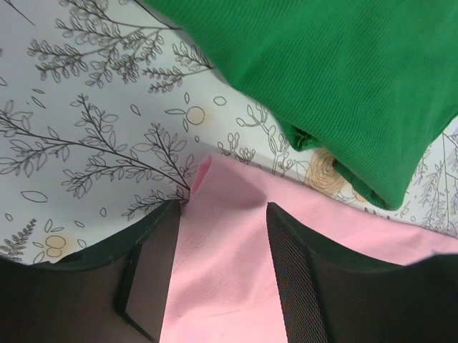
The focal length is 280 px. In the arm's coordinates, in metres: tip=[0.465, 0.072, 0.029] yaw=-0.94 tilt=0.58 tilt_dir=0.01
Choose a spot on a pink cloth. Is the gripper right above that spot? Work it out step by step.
Pink cloth: at (223, 300)
Spot straight below the gripper: (216, 201)
Offset right in the image ~ 0.003 m
Offset up in the image ~ -0.071 m
Image right, in the arm's axes = (cos(yaw), sin(yaw)) = (cos(-0.94), sin(-0.94)) = (0.590, -0.808)
Image up, in the arm's axes = (-sin(yaw), cos(yaw)) = (0.808, 0.590)
Move = offset right * image right + offset up * image up = 0.003 * (0.590, -0.808) + (-0.071) * (0.808, 0.590) = (-0.056, -0.044) m
Target = tip + move = (0.465, 0.072) + (-0.056, -0.044) = (0.409, 0.028) m
Length of the move = sqrt((-0.056)**2 + (-0.044)**2) = 0.071 m
Lined up (within 0.02 m)? 0.071 >= 0.02, so no
